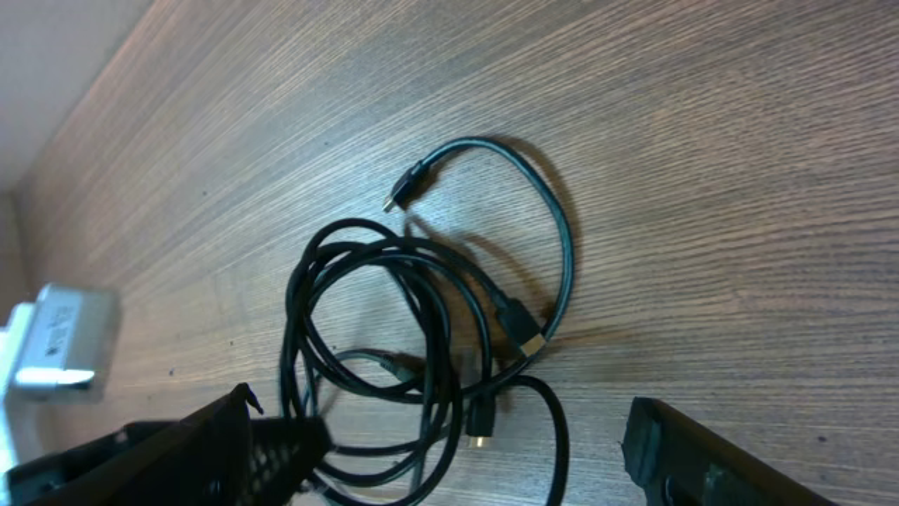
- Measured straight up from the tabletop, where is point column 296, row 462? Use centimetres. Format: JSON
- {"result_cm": 10.4}
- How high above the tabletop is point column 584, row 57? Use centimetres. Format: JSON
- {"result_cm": 0.0}
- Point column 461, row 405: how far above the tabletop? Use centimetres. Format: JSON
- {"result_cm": 1.7}
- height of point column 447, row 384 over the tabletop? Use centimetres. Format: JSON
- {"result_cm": 2.3}
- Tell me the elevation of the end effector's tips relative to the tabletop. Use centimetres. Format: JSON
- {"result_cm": 14.4}
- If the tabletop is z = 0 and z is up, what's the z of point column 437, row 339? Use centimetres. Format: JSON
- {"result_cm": 1.9}
